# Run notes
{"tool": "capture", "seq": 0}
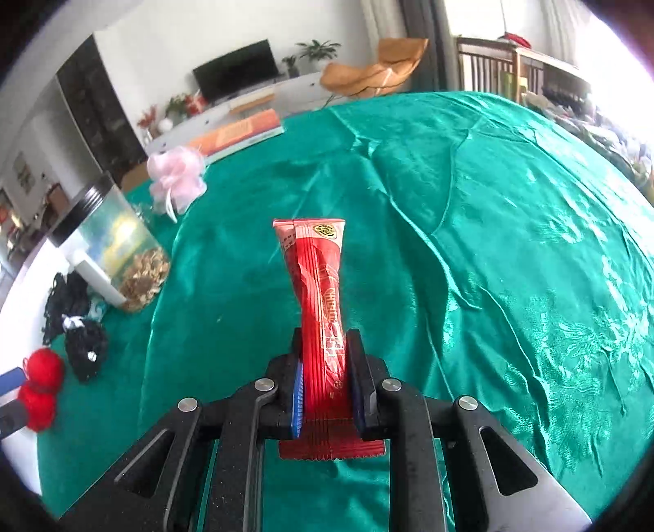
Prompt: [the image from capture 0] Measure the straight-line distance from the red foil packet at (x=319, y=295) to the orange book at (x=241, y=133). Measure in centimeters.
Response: I'd say 40.0 centimeters.

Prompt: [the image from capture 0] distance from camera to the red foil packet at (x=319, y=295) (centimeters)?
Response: It's about 11.0 centimeters away.

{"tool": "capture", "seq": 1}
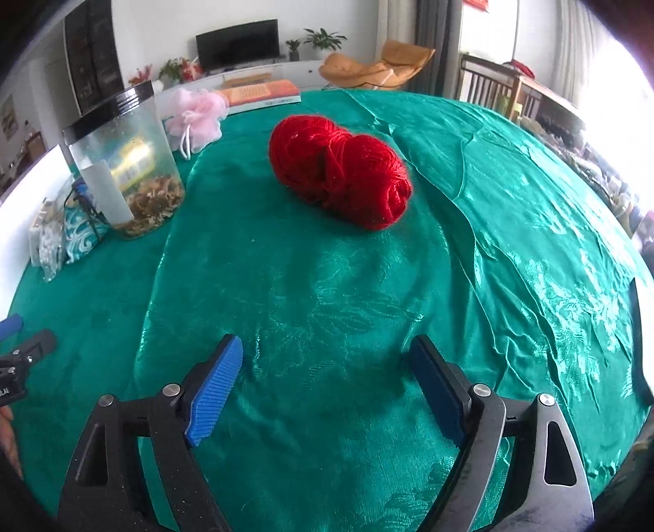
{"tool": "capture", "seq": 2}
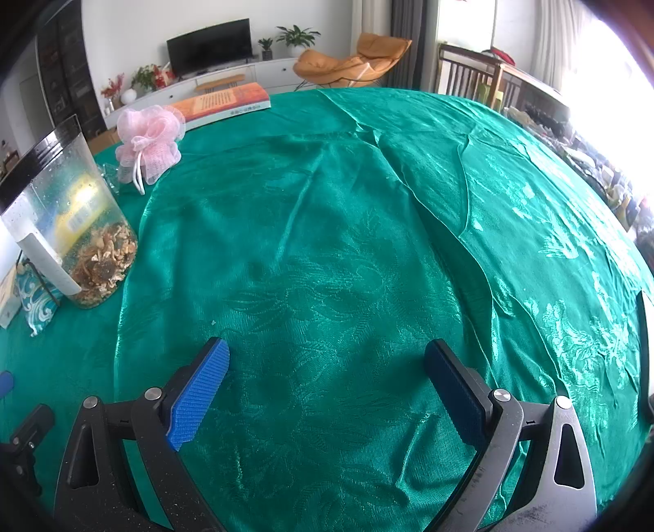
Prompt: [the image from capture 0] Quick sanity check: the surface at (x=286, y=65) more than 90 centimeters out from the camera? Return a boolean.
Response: True

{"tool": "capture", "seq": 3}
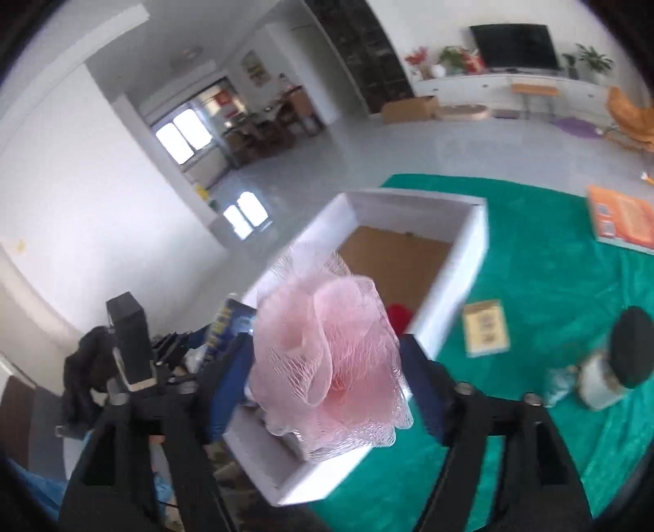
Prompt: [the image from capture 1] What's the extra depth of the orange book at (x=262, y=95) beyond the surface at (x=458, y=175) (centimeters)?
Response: About 13.9 centimeters.

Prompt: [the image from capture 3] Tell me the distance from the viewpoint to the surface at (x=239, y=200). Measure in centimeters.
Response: 328.7 centimeters, roughly.

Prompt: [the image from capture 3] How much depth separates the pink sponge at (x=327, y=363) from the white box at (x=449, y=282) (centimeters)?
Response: The white box at (x=449, y=282) sits 17.2 centimeters further back.

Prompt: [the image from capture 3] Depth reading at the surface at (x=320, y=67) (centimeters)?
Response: I'd estimate 316.8 centimeters.

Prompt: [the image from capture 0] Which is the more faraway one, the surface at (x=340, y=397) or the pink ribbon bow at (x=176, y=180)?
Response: I think the pink ribbon bow at (x=176, y=180).

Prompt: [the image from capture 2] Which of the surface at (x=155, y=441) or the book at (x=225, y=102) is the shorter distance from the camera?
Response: The surface at (x=155, y=441), by the look of it.

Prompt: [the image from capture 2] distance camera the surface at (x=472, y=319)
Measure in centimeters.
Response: The surface at (x=472, y=319) sits about 11.7 centimeters away.

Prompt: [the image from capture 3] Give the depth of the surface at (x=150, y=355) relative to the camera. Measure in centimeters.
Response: Looks like 19.5 centimeters.

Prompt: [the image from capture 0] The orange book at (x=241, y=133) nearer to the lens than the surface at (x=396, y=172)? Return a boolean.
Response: False

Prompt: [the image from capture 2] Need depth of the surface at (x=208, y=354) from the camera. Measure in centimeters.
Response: 9.3 centimeters or so.

